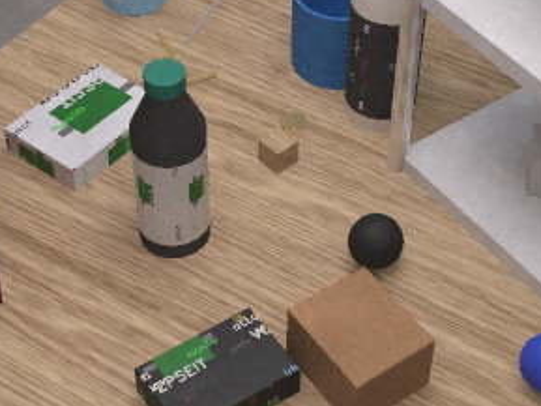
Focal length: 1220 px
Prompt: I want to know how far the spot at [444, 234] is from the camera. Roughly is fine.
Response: 98cm.

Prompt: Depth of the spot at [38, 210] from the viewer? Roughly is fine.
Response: 100cm.

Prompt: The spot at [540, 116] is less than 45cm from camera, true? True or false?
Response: False.

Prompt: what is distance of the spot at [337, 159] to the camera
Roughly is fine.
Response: 104cm.

